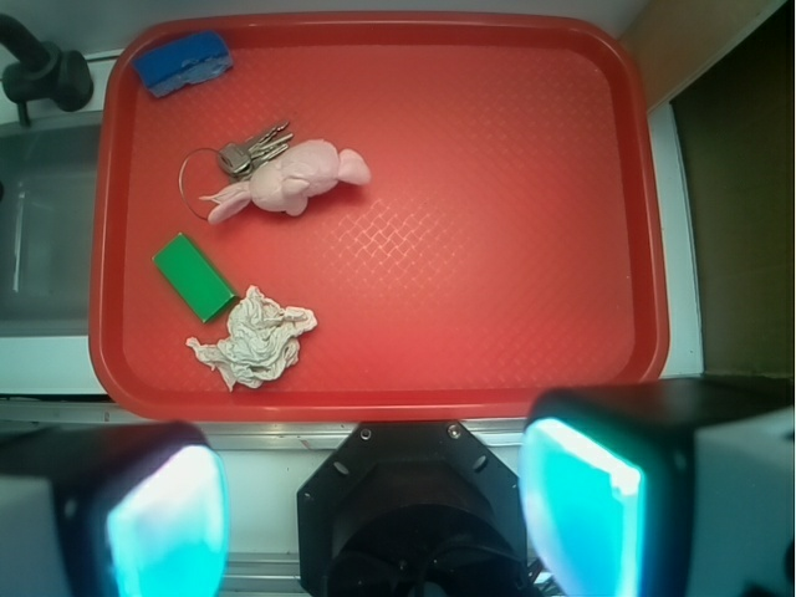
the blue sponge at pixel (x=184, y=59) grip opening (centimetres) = 3.6
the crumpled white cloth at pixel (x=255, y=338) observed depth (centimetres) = 28.4
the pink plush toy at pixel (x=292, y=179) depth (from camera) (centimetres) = 28.0
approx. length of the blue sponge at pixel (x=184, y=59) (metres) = 0.071
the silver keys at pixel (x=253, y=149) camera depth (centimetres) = 30.6
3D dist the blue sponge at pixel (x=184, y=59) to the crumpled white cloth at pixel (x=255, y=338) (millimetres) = 221
